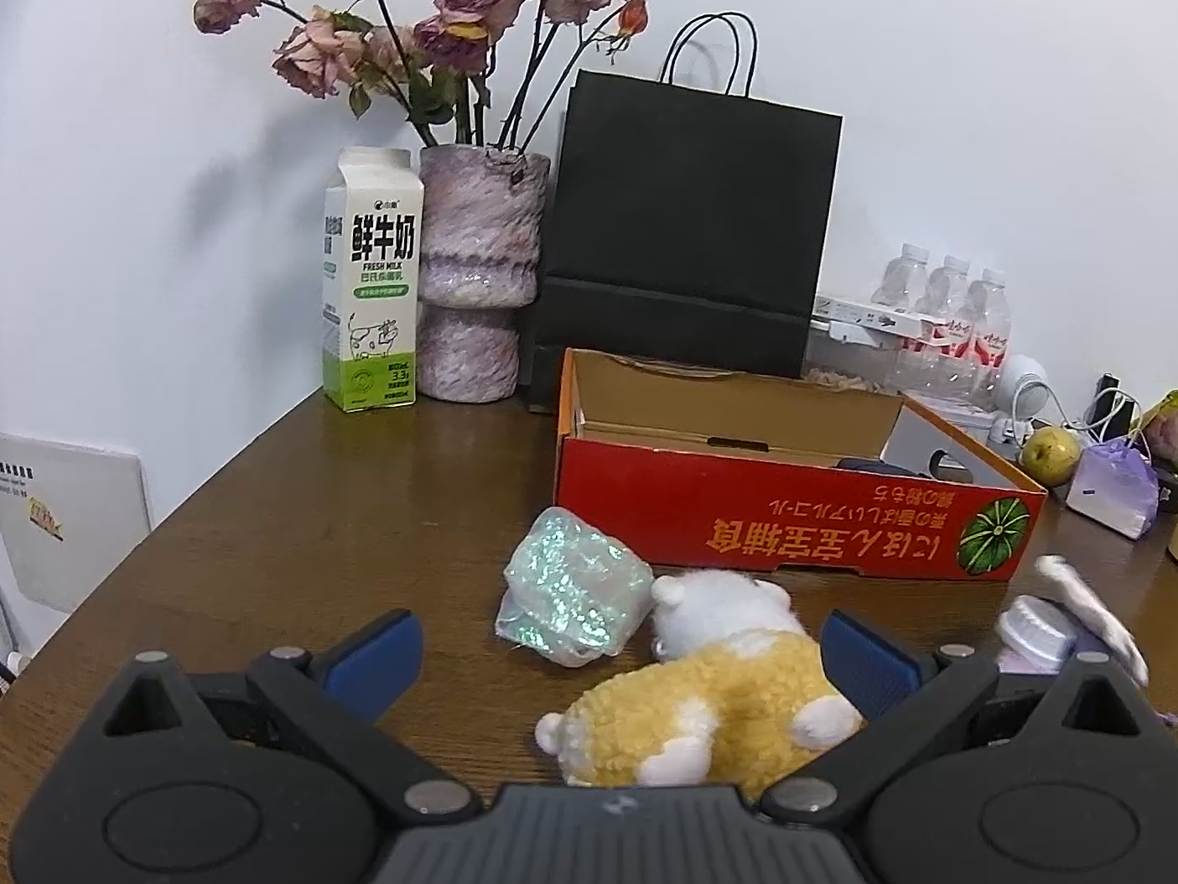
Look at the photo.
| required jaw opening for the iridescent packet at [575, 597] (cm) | 6 |
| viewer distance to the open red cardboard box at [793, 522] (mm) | 347 |
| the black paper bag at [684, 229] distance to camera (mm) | 543 |
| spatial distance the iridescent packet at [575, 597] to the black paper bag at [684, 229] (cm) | 41 |
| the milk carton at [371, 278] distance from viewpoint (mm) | 488 |
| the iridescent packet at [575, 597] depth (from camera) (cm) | 24 |
